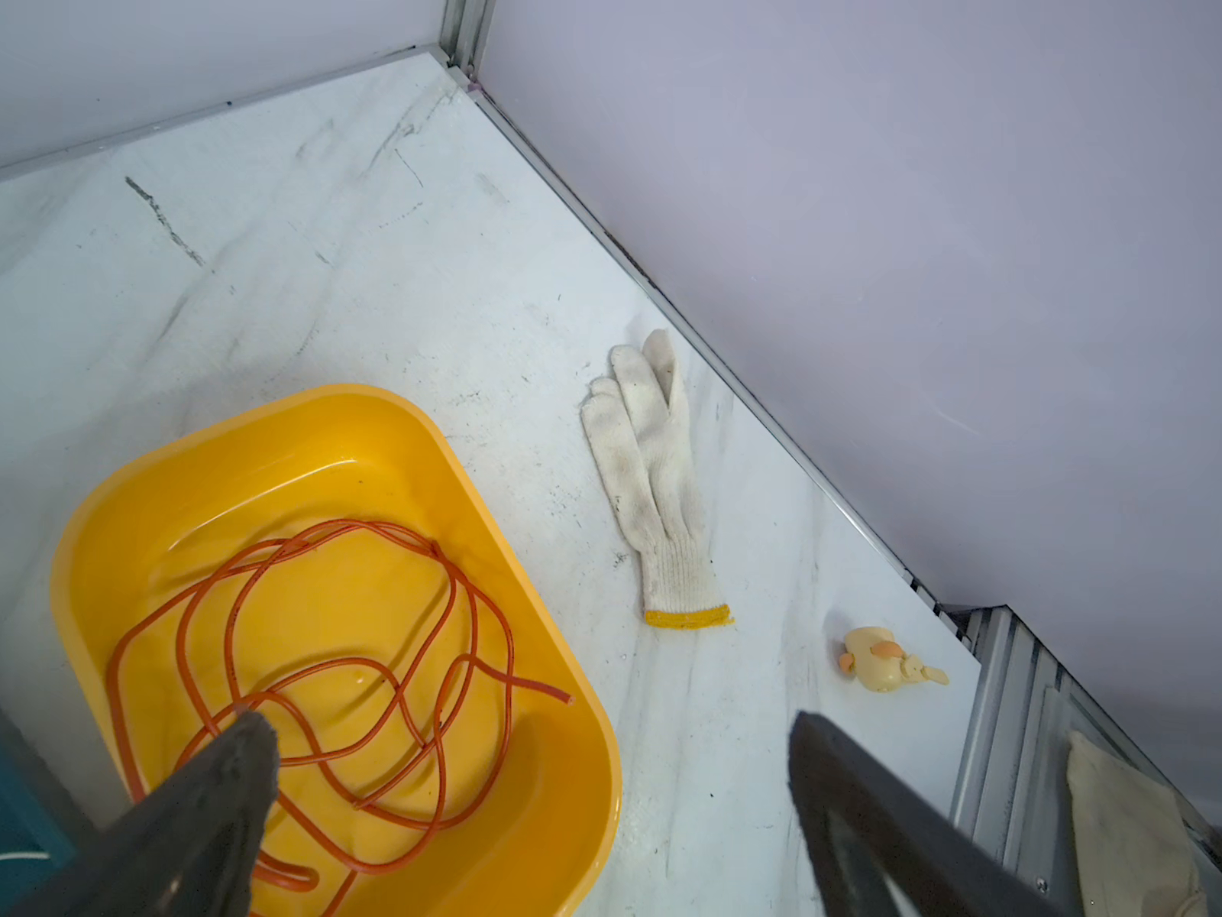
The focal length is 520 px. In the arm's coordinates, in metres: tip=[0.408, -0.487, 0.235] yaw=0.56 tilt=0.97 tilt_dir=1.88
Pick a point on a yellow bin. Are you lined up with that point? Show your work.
Yellow bin: at (334, 453)
Going straight down, the gripper lands at: (397, 736)
Offset right in the picture ≈ -0.051 m
Offset up in the picture ≈ 0.135 m
Picture right, in the arm's axes = (cos(yaw), sin(yaw)) = (cos(0.56), sin(0.56)) = (0.847, 0.531)
Picture up, in the arm's axes = (-sin(yaw), cos(yaw)) = (-0.531, 0.847)
Move = offset right · picture right + offset up · picture up = -0.051 · (0.847, 0.531) + 0.135 · (-0.531, 0.847) = (-0.115, 0.087) m
Goal = tip + move = (0.408, -0.487) + (-0.115, 0.087) = (0.293, -0.400) m
Distance to move = √((-0.115)² + 0.087²) = 0.144 m
Lined up (within 0.02 m)? 0.144 ≥ 0.02, so no
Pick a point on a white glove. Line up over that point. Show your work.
White glove: at (635, 412)
Going straight down, the gripper lands at: (397, 736)
Offset right in the picture ≈ 0.151 m
Offset up in the picture ≈ 0.200 m
Picture right, in the arm's axes = (cos(yaw), sin(yaw)) = (cos(0.56), sin(0.56)) = (0.847, 0.531)
Picture up, in the arm's axes = (-sin(yaw), cos(yaw)) = (-0.531, 0.847)
Move = offset right · picture right + offset up · picture up = 0.151 · (0.847, 0.531) + 0.200 · (-0.531, 0.847) = (0.022, 0.250) m
Goal = tip + move = (0.408, -0.487) + (0.022, 0.250) = (0.430, -0.237) m
Distance to move = √(0.022² + 0.250²) = 0.251 m
Lined up before moving (within 0.02 m)? 0.251 ≥ 0.02, so no
